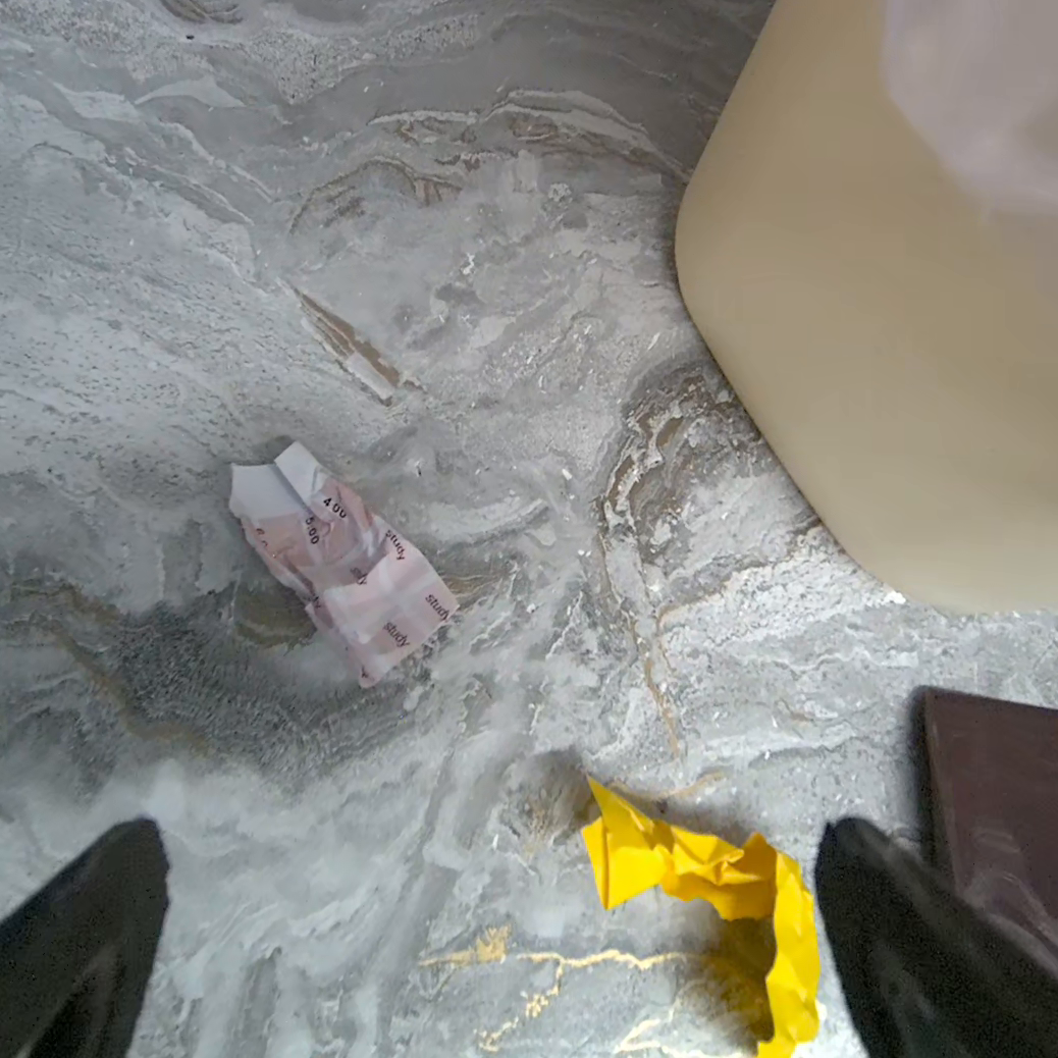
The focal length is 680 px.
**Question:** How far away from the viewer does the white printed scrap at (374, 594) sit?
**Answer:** It's roughly 20.0cm from the lens.

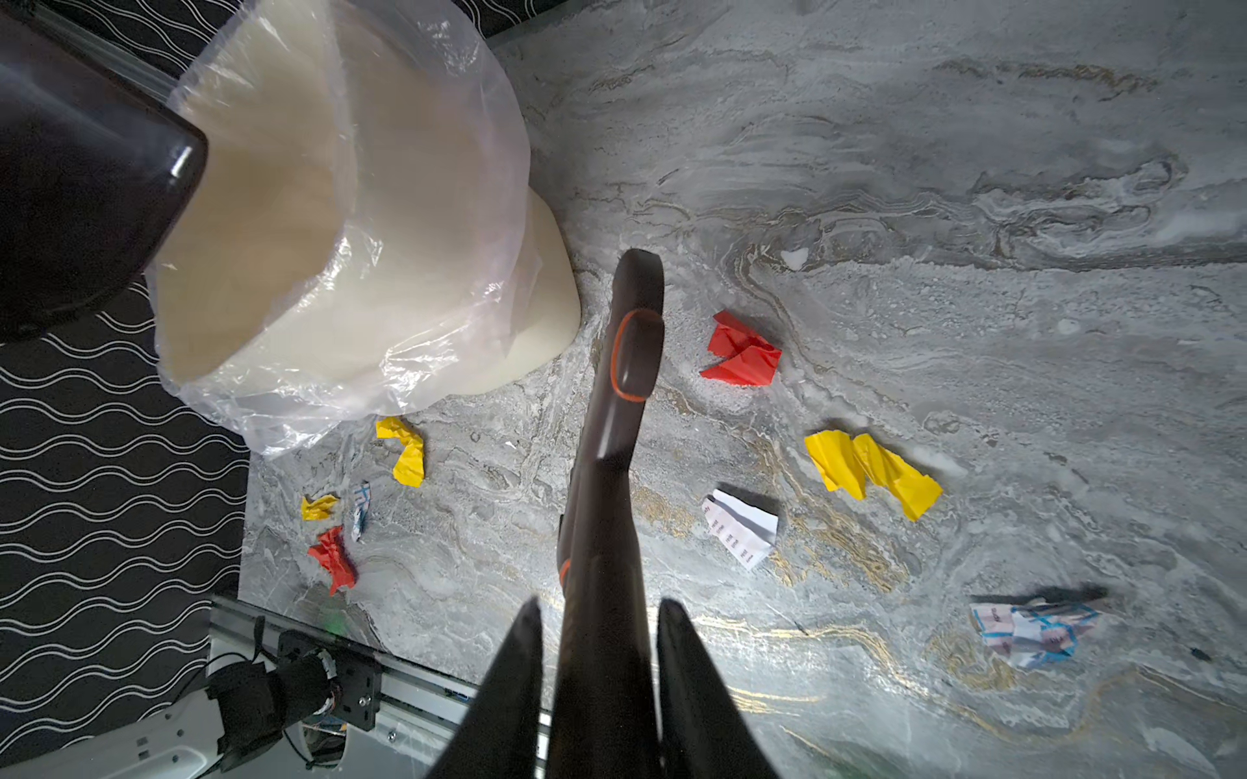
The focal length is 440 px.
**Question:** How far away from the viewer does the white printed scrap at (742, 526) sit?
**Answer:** It's roughly 36.7cm from the lens.

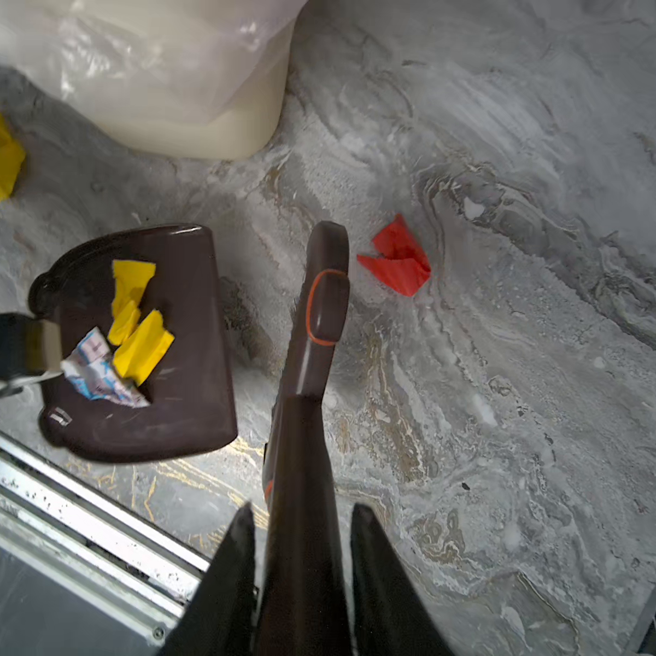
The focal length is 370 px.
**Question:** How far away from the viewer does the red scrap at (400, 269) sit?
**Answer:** It's roughly 33.0cm from the lens.

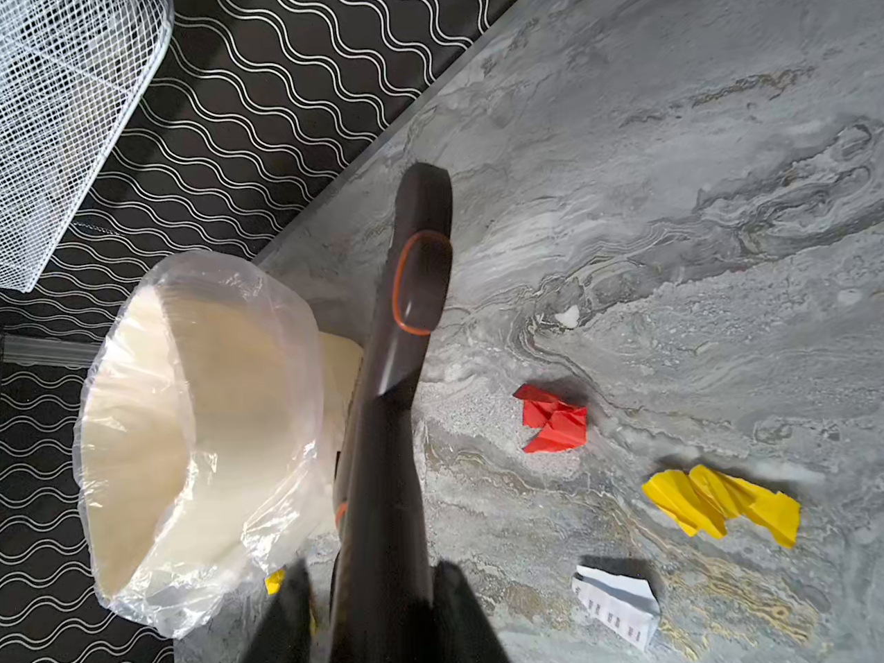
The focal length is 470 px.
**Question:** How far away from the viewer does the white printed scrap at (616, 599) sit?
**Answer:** It's roughly 36.1cm from the lens.

